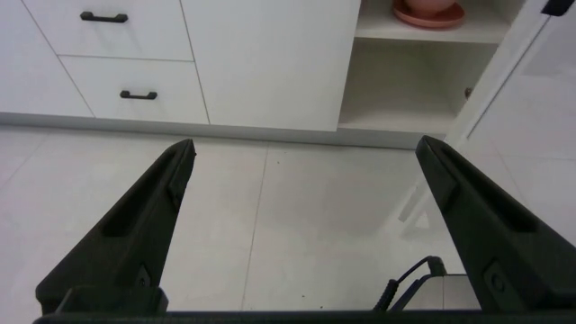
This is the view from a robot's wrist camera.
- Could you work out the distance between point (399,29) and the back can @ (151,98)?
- I can't see the back can here.
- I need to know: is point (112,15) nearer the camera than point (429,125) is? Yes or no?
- Yes.
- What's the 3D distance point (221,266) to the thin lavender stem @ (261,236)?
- There isn't a thin lavender stem in this view.
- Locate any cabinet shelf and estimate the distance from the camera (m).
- (395,34), 0.672 metres
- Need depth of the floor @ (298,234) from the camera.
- About 0.770 metres.
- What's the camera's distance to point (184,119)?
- Close to 0.870 metres.
